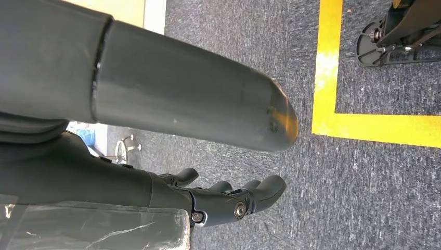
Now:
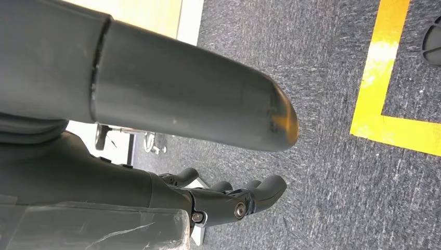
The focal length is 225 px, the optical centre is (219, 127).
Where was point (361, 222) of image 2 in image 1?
[332, 212]
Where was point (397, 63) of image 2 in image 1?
[340, 67]
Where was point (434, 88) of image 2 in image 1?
[371, 86]
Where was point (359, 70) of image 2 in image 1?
[311, 76]
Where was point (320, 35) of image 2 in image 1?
[274, 48]
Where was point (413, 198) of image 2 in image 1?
[370, 182]
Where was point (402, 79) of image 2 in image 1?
[346, 81]
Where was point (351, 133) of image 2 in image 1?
[312, 132]
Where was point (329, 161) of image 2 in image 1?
[298, 161]
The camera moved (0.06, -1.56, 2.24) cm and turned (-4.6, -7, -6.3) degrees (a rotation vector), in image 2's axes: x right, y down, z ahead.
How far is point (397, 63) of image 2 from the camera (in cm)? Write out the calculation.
In image 1: (340, 67)
Lens distortion: small
With the camera's turn undone = (340, 67) rotated by (4.6, 7, 6.3) degrees = (389, 58)
Parallax in x = 389 - 397 = -8 px, too small to triangulate
Depth by eye ≈ 46.9 cm
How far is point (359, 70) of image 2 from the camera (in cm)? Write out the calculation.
In image 1: (311, 76)
Lens distortion: small
With the camera's turn undone = (311, 76) rotated by (4.6, 7, 6.3) degrees = (354, 66)
Parallax in x = 354 - 359 = -5 px, too small to triangulate
Depth by eye ≈ 53.5 cm
